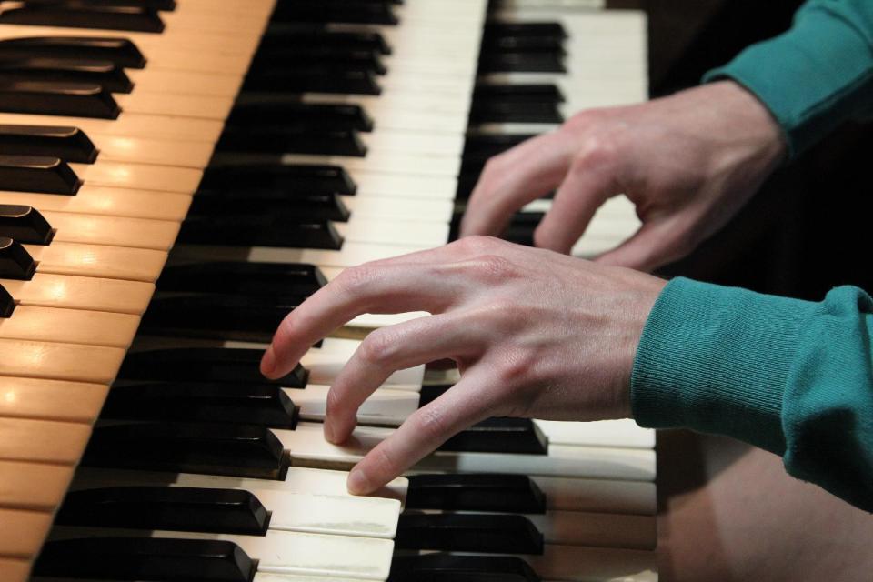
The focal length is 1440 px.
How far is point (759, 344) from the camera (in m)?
0.58
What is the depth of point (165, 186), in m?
0.66
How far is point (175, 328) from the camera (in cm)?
67.6
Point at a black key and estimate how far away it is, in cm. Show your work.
Location: (165, 510)
Edges: (62, 506), (267, 514)
Size in the image = √((267 − 62)² + (514 − 506)²) = 205 px
Physical size ≈ 8.5 cm
Depth = focal length × physical size ÷ size in the image = 1440 × 8.5 ÷ 205 = 59.7 cm
